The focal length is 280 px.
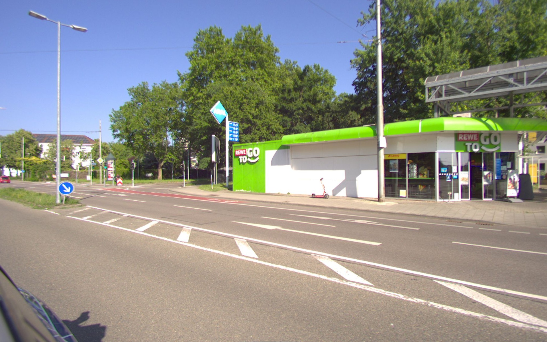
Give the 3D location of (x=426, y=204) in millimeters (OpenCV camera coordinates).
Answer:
(7484, 1599, 13574)

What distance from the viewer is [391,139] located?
50.6ft

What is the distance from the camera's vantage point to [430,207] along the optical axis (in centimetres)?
1266

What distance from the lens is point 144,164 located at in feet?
237

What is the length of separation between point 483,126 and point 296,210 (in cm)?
929

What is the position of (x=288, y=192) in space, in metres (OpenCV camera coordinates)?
(1.33, 1.49, 19.65)

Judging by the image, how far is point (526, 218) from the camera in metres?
10.1

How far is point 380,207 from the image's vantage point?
43.8 ft

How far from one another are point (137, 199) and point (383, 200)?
14700 mm

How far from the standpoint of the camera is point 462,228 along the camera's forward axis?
8.39 m

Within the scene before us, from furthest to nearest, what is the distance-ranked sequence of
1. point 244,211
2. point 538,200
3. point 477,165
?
point 477,165
point 538,200
point 244,211

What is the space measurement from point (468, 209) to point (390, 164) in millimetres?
4371

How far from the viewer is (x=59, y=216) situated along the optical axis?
10337mm

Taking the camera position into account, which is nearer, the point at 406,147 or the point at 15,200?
the point at 406,147

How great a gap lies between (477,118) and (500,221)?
5.41 metres

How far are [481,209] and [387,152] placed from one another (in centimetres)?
513

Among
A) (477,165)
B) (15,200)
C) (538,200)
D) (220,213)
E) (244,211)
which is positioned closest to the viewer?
(220,213)

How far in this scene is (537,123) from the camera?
13123 millimetres

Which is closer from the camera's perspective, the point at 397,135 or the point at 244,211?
the point at 244,211

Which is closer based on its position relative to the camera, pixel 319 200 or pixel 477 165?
pixel 319 200

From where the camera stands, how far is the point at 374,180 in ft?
52.6

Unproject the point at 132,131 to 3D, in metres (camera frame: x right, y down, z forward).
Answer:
(-23.91, -6.57, 49.48)

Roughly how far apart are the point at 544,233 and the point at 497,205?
5168 millimetres
